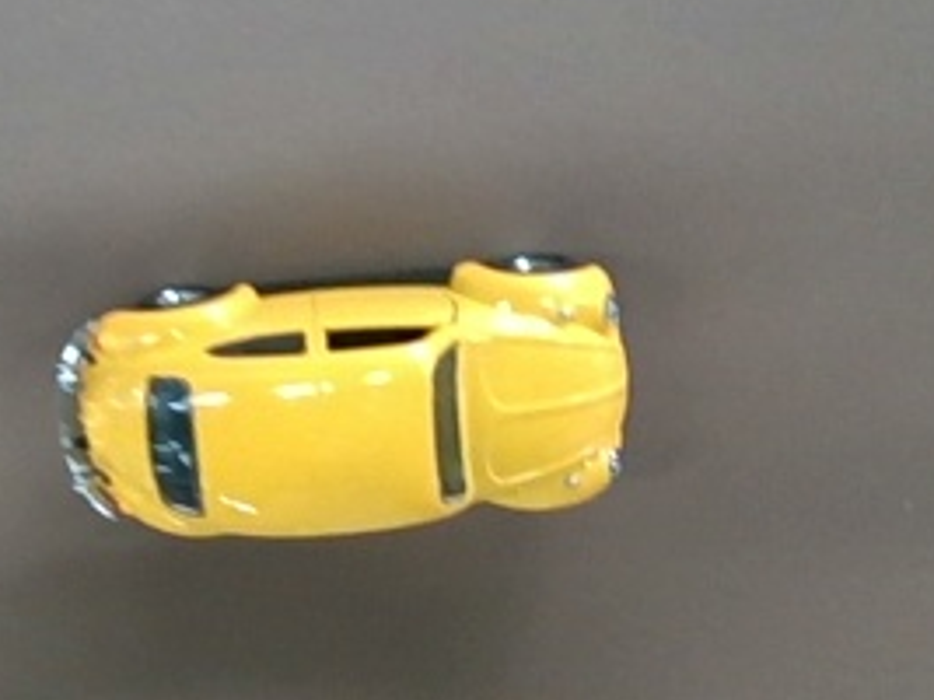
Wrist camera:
For this image, determine the depth of the yellow beetle car. In cm, please. A rough figure will do. 24 cm.
Length of the yellow beetle car? In cm, please. A rough figure will do. 11 cm.
Estimate the yellow beetle car's real width, not how big it looks in the image. In cm, please. A rough figure will do. 5 cm.
